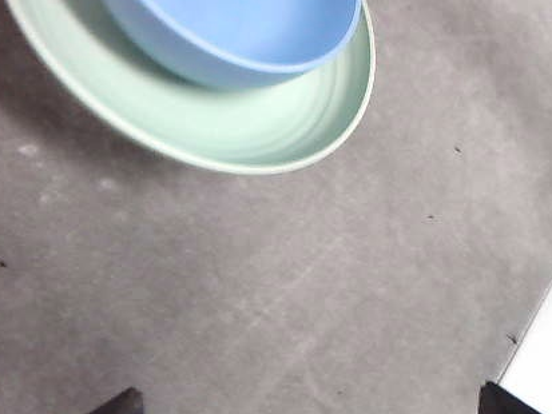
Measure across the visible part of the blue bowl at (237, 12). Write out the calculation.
Real span ~ 13.5 cm
Edge pixels: (111, 12), (358, 12)
Apparent span = 358 - 111 = 247 px
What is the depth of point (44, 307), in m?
0.301
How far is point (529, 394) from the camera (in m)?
0.424
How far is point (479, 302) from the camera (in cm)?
44.1
